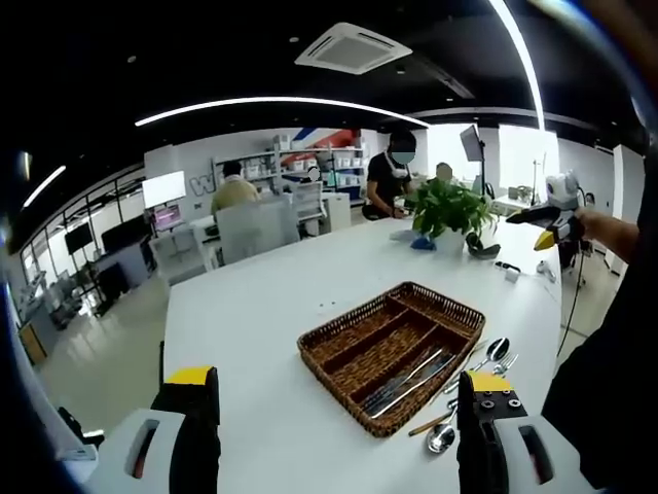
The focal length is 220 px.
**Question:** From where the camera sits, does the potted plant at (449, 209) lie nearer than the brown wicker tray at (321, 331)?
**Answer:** no

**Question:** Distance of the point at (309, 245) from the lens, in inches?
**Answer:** 42.5

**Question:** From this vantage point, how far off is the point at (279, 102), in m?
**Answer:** 3.305

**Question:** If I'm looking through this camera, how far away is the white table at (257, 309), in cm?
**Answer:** 60.6

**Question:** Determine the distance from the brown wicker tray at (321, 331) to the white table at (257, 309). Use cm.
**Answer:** 25.8

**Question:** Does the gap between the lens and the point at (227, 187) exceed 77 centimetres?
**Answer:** yes

